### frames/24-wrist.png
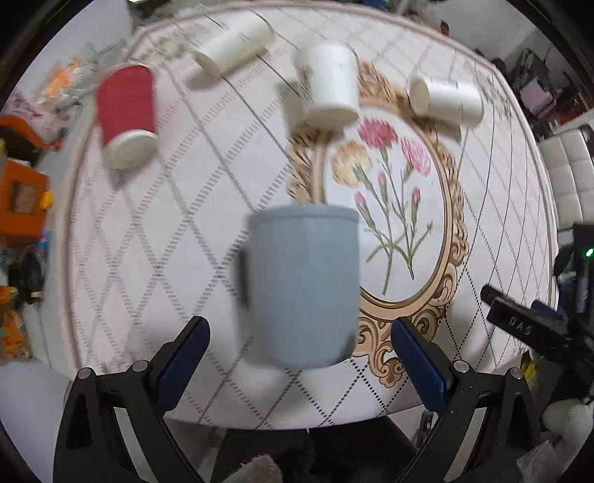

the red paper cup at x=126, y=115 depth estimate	16.2 cm
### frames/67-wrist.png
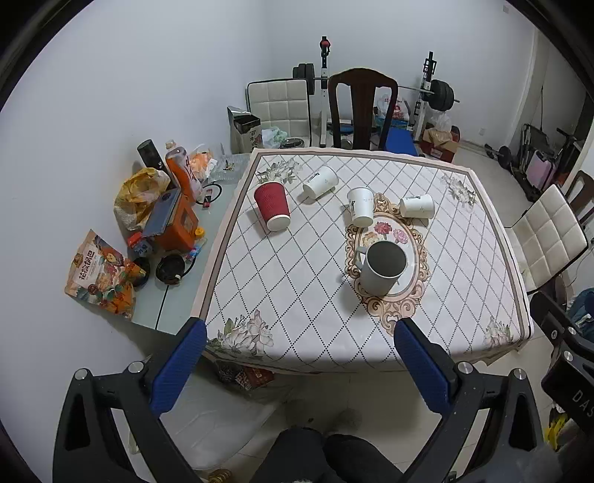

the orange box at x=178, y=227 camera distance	51.9 cm
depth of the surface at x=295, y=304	49.0 cm
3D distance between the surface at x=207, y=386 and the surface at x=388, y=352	53.9 cm
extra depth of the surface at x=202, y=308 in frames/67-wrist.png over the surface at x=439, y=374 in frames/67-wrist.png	43.2 cm
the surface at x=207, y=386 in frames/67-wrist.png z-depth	57.7 cm
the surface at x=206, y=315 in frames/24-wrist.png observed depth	21.4 cm
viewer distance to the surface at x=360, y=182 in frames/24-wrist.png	23.4 cm
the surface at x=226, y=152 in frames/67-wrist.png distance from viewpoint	115.6 cm
